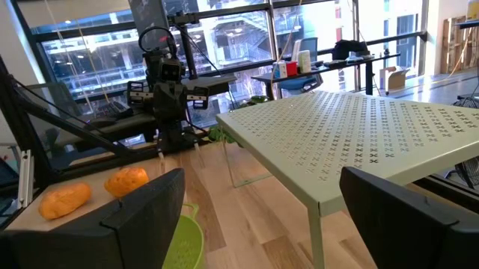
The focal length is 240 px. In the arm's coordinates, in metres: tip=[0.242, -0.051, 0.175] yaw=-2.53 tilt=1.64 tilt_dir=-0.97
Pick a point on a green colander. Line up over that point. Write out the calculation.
Green colander: at (185, 256)
Spot straight below the gripper: (280, 247)
Gap right in the picture ≈ -0.116 m
Gap up in the picture ≈ 0.140 m, after correcting for the viewing angle (in raw pixels, the point is below the landing spot)
Picture right, in the arm's axes = (cos(yaw), sin(yaw)) = (cos(-2.53), sin(-2.53)) = (-0.819, -0.574)
Picture up, in the arm's axes = (-sin(yaw), cos(yaw)) = (0.574, -0.819)
Move = gap right · picture right + gap up · picture up = -0.116 · (-0.819, -0.574) + 0.140 · (0.574, -0.819) = (0.175, -0.048) m
Goal = tip + move = (0.242, -0.051) + (0.175, -0.048) = (0.417, -0.099) m
Distance to move = √(0.175² + (-0.048)²) = 0.181 m
Lined up before moving (within 0.02 m)? 0.181 ≥ 0.02, so no
